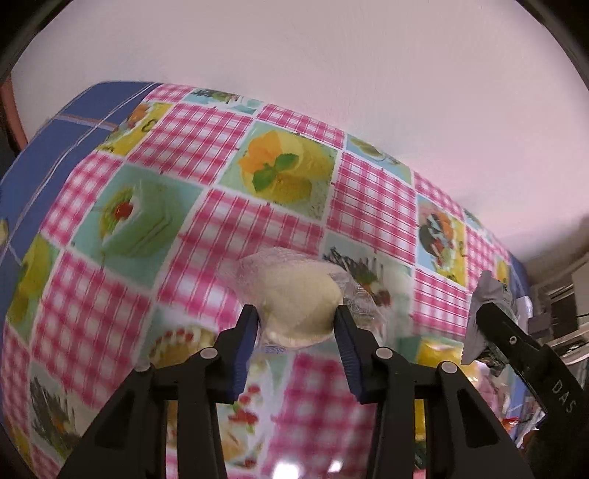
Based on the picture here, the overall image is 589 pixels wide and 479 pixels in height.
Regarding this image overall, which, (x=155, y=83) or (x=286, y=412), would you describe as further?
(x=155, y=83)

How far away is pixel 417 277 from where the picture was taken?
0.792 ft

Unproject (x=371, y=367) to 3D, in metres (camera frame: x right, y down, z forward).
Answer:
(0.027, 0.040, 0.069)

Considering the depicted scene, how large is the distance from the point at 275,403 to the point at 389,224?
227 millimetres

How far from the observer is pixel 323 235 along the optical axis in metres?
0.225

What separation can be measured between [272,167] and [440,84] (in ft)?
0.839

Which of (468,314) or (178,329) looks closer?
(178,329)

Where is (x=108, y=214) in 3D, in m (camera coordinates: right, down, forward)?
(-0.184, -0.038, 0.167)

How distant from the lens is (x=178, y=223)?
0.615ft

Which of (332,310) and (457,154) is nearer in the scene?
(332,310)

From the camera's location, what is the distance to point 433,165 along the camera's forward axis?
29.3 centimetres

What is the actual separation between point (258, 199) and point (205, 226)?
61mm

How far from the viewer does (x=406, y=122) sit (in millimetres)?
253

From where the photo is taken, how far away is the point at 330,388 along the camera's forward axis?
16.7 centimetres

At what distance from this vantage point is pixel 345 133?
294mm

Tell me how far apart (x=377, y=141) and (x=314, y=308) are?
0.288m

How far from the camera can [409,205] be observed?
0.278m
